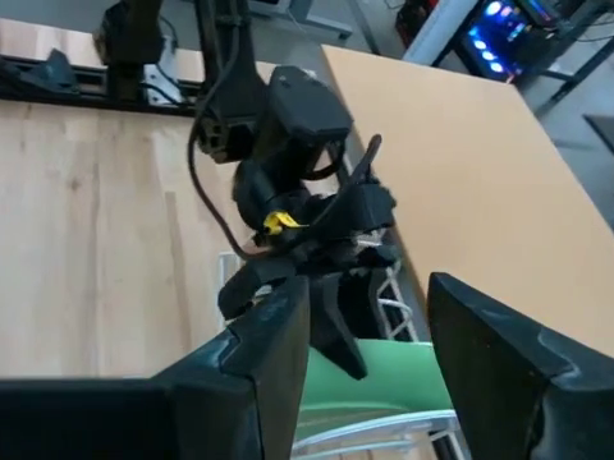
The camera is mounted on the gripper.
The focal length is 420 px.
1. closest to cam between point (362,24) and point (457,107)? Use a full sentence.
Between point (362,24) and point (457,107), the one closer to the camera is point (457,107).
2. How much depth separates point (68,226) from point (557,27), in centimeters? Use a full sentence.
Taking point (68,226) as the reference, point (557,27) is farther away by 201.6 centimeters.
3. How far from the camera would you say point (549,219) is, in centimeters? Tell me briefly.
The camera sees point (549,219) at a depth of 98.8 centimeters.
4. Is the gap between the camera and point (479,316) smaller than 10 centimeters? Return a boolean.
True
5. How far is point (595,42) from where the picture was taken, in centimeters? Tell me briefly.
In camera coordinates, point (595,42) has a depth of 302.1 centimeters.
